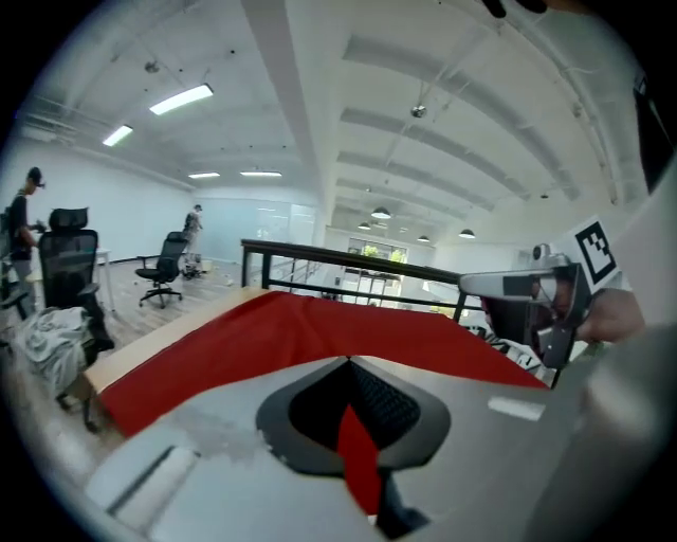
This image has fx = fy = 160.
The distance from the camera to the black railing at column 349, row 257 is 92 cm.
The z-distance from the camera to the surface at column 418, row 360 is 44 cm.
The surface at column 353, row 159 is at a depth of 395 cm.
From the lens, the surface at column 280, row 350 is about 39 cm away.
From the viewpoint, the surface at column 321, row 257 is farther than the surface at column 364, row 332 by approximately 34 cm.
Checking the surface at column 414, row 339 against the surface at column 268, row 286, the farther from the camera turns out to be the surface at column 268, row 286.
